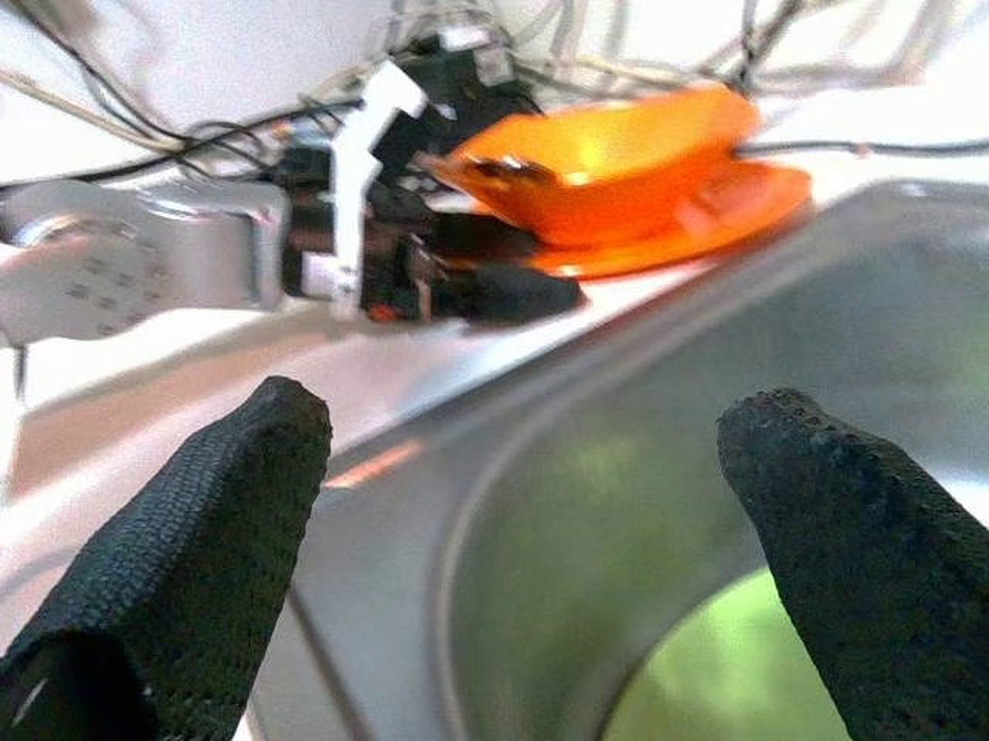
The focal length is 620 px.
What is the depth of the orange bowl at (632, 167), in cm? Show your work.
Physical span ≈ 13.6 cm
Edge pixels: (467, 192), (728, 153)
Span in pixels = sqrt((728 - 467)^2 + (192 - 153)^2) = 264 px
Distance = focal length * physical span / span in pixels = 620 * 13.6 / 264 = 31.9 cm
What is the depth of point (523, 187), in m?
0.310
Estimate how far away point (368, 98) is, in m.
0.261
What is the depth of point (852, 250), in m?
0.306
